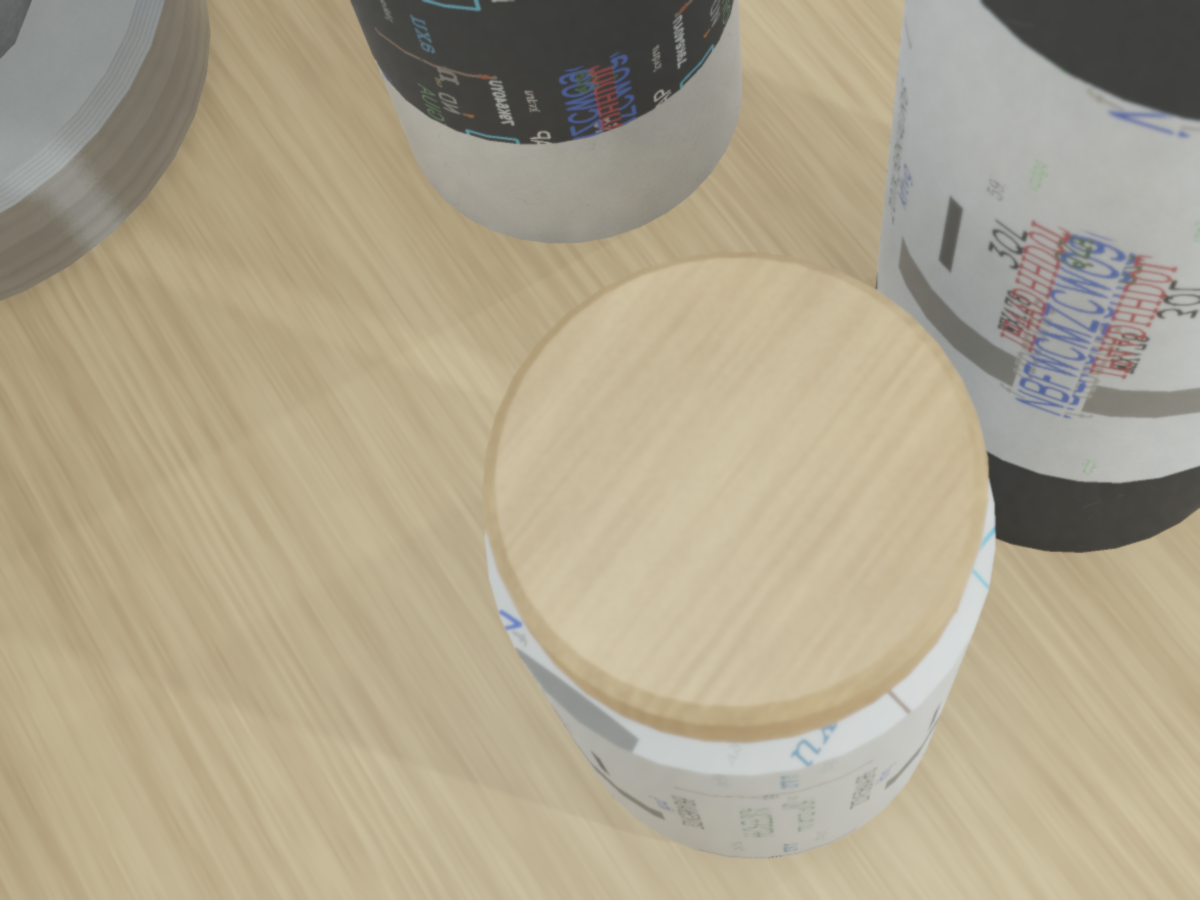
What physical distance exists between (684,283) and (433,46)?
96 mm

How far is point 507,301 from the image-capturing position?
346 millimetres

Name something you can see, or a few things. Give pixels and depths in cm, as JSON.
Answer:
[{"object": "jar", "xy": [741, 544], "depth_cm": 20.3}]

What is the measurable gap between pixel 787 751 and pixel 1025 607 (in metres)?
0.115

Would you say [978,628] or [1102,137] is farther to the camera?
[978,628]

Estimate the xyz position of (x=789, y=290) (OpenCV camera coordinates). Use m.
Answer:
(0.025, -0.021, 0.215)

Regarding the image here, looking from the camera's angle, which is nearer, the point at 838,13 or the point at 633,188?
the point at 633,188

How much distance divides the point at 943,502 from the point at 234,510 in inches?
7.02

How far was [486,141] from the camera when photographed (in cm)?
31.5

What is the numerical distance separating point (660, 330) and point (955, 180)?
4.5 cm

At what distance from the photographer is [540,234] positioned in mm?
347

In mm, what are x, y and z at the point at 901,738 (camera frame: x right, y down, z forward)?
(43, 41, 229)

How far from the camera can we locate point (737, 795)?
0.228m

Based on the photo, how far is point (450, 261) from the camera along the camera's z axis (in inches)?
13.82

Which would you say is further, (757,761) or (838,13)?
(838,13)

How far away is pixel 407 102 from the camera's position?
0.320m

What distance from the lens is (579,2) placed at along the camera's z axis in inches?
10.80

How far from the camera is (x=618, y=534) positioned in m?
0.205
